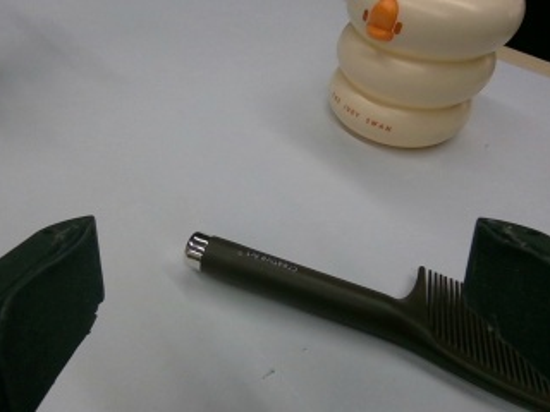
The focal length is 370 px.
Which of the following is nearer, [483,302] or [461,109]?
[483,302]

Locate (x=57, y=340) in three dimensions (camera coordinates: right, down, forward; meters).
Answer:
(-0.040, 0.025, 0.066)

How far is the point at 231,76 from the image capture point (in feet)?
1.081

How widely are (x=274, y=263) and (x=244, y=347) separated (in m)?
0.040

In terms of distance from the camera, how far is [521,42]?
1647 millimetres

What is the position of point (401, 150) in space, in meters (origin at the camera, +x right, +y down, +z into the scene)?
(0.089, -0.040, 0.272)

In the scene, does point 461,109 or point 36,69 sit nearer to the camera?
point 461,109

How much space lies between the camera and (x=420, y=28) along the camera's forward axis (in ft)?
0.681

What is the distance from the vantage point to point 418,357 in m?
0.170

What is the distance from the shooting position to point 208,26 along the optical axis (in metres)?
0.401

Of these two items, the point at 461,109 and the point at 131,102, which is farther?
the point at 131,102

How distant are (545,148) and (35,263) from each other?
0.331m

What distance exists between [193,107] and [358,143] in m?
0.131

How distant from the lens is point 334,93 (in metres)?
0.276

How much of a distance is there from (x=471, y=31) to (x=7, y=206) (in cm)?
28.0

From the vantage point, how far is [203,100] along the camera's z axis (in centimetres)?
30.1

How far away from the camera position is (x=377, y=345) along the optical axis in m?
0.172
